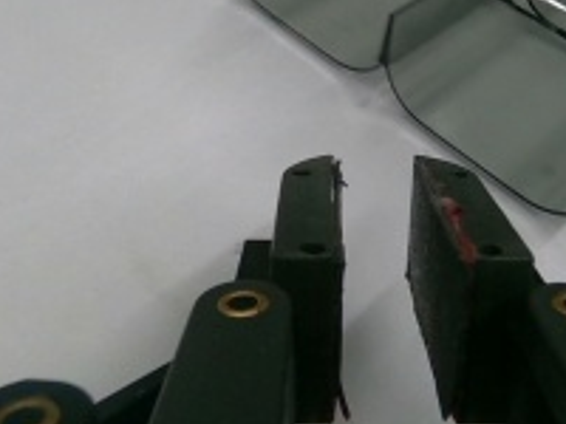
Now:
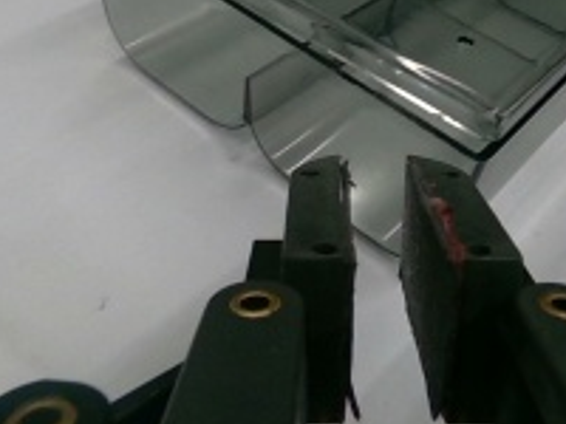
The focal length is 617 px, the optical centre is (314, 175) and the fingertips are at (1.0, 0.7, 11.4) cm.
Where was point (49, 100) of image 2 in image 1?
[168, 38]
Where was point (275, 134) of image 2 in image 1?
[413, 76]
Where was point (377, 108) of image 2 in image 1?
[537, 46]
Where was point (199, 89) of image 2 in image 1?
[329, 27]
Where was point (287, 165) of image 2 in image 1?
[422, 112]
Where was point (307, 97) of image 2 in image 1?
[453, 34]
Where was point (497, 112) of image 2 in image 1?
out of view
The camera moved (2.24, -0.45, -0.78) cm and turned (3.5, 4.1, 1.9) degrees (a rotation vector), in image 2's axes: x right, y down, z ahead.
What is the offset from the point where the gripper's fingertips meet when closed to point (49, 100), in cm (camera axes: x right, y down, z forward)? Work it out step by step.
Same point in image 1: (168, 38)
Lens distortion: small
Corrected for the turn = (168, 38) rotated by (-3.5, -4.1, -1.9) degrees = (119, 80)
Shift in x = 119 - 49 = 70 px
Pixels from centre = 119 - 314 = -195 px
Depth = (focal length × move right - pixels from centre × move ahead) / shift = (617 × 2.24 - (-195) × (-0.78)) / 70 = (1382.08 - 152.1) / 70 = 1229.98 / 70 = 17.6 cm
Right of the camera = (x - centre x) × depth / focal length = (49 - 314) × 17.6 / 617 = -7.6 cm
Down from the camera = (y - centre y) × depth / focal length = (100 - 175) × 17.6 / 617 = -2.1 cm
Offset = (right, down, depth) - fingertips = (-7.6, -2.1, 17.6) - (1.0, 0.7, 11.4) = (-8.6, -2.8, 6.2) cm
Between the fingers? no
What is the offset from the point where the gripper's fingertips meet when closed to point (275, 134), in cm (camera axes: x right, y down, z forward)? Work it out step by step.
Same point in image 1: (413, 76)
Lens distortion: small
Corrected for the turn = (413, 76) rotated by (-3.5, -4.1, -1.9) degrees = (365, 113)
Shift in x = 365 - 275 = 90 px
Pixels from centre = 365 - 314 = 51 px
Depth = (focal length × move right - pixels from centre × move ahead) / shift = (617 × 2.24 - 51 × (-0.78)) / 90 = (1382.08 - (-39.78)) / 90 = 1421.86 / 90 = 15.8 cm
Right of the camera = (x - centre x) × depth / focal length = (275 - 314) × 15.8 / 617 = -1.0 cm
Down from the camera = (y - centre y) × depth / focal length = (134 - 175) × 15.8 / 617 = -1.0 cm
Offset = (right, down, depth) - fingertips = (-1.0, -1.0, 15.8) - (1.0, 0.7, 11.4) = (-2.0, -1.7, 4.4) cm
Between the fingers? no
